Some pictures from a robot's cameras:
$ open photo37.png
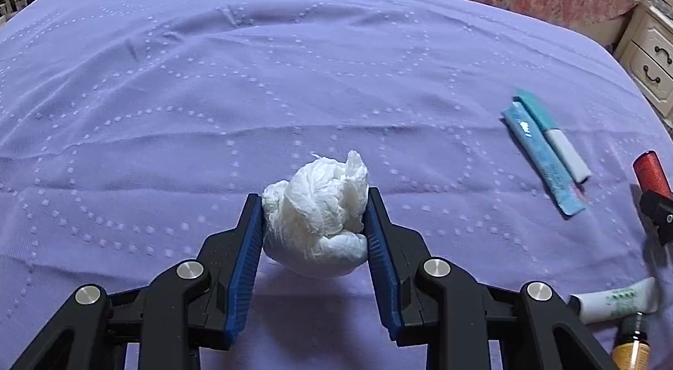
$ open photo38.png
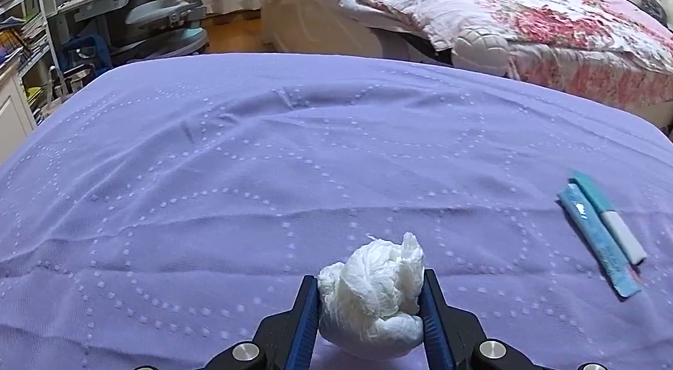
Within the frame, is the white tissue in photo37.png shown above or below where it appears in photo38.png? Above
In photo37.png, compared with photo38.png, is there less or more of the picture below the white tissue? More
